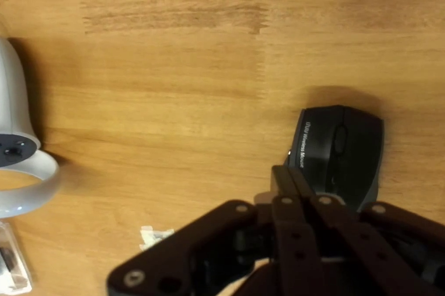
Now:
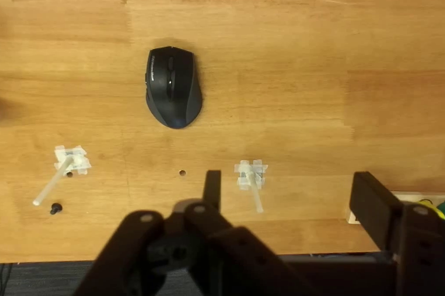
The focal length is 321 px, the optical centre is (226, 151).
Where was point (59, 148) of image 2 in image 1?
[146, 229]
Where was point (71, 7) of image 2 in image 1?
[169, 41]
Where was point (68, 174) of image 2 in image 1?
hidden
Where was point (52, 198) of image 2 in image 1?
hidden
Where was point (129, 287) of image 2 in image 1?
on the gripper
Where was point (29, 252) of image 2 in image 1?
out of view
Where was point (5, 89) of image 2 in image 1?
[80, 152]
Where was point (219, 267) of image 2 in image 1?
on the gripper
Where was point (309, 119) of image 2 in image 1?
out of view
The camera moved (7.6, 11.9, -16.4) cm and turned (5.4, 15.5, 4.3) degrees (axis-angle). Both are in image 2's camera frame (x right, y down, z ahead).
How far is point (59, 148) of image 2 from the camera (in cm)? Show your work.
Match in image 1: (146, 229)
Lens distortion: small
With the camera's turn undone = (146, 229) rotated by (-5.4, -15.5, -4.3) degrees = (49, 283)
Disparity in y = 283 - 148 = 135 px
Pixels from centre = 283 - 151 = 132 px
Depth = (focal length * move down - pixels from centre * move ahead) / disparity = (321 * 11.9 - 132 * (-16.4)) / 135 = (3819.9 - (-2164.8)) / 135 = 5984.7 / 135 = 44.3 cm
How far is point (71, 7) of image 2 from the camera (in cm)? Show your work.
Match in image 1: (169, 41)
Lens distortion: small
With the camera's turn undone = (169, 41) rotated by (-5.4, -15.5, -4.3) degrees = (68, 74)
Disparity in y = 74 - 7 = 67 px
Pixels from centre = 74 - 151 = -77 px
Depth = (focal length * move down - pixels from centre * move ahead) / disparity = (321 * 11.9 - (-77) * (-16.4)) / 67 = (3819.9 - 1262.8) / 67 = 2557.1 / 67 = 38.2 cm
